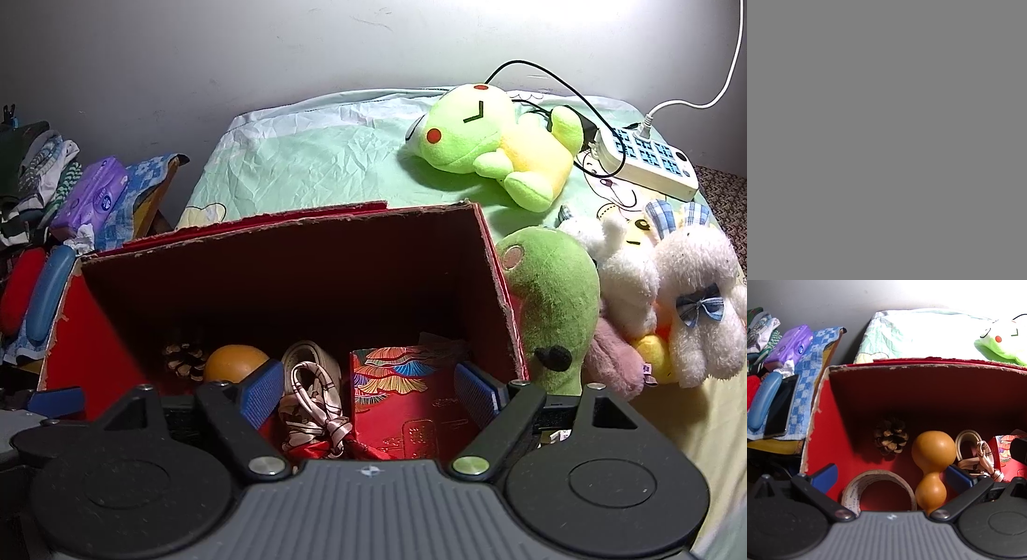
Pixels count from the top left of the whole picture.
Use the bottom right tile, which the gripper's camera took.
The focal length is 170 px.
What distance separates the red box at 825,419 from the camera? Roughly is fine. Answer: The camera is 6 inches from the red box at 825,419.
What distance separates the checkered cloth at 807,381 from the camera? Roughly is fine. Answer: The camera is 15 inches from the checkered cloth at 807,381.
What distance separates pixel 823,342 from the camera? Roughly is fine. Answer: The camera is 17 inches from pixel 823,342.
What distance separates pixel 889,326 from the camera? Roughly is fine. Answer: The camera is 16 inches from pixel 889,326.
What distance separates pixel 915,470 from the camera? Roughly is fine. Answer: The camera is 9 inches from pixel 915,470.
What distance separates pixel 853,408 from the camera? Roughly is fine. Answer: The camera is 9 inches from pixel 853,408.
